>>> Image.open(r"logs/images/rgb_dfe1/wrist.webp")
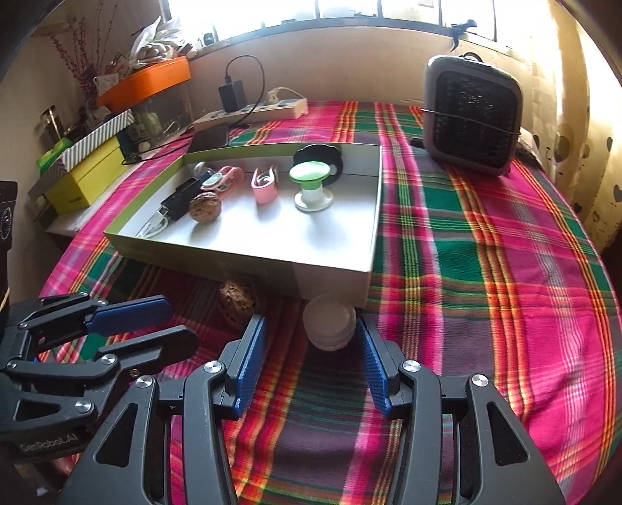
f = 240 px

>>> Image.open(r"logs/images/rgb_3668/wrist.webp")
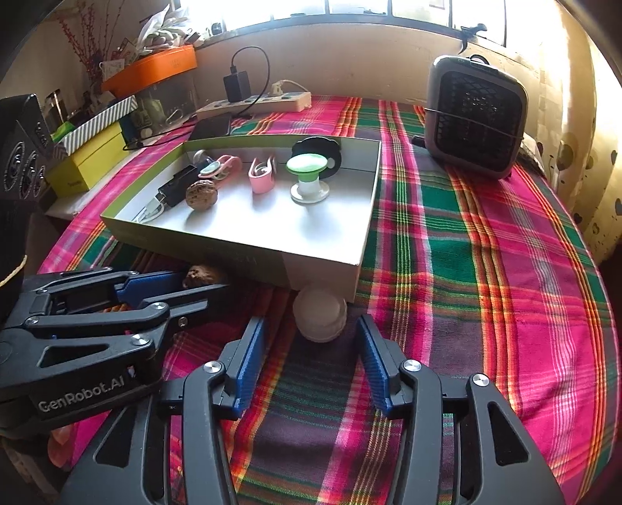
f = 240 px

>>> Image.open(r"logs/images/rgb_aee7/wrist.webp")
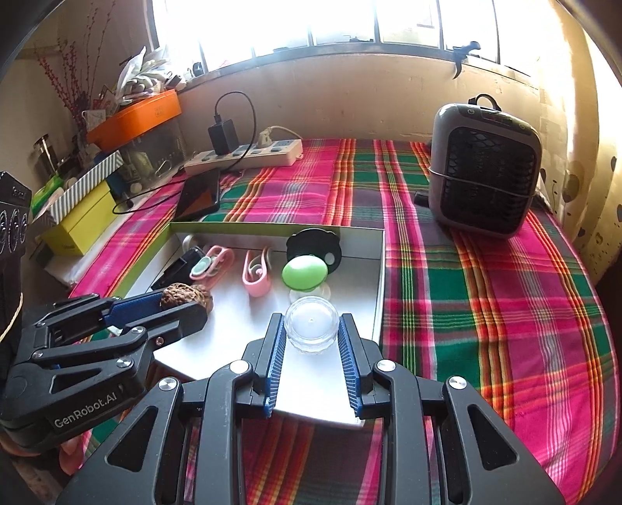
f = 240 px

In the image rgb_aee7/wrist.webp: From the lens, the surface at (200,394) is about 6.6 centimeters away.
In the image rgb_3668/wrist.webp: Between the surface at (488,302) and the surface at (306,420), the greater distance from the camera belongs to the surface at (488,302).
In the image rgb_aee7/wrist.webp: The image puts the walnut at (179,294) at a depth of 13.3 centimeters.
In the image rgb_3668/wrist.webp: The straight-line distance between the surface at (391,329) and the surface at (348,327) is 2.4 centimeters.
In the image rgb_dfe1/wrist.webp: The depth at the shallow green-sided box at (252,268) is 13.2 centimeters.
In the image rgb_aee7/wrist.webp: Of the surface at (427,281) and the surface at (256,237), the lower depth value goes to the surface at (427,281).
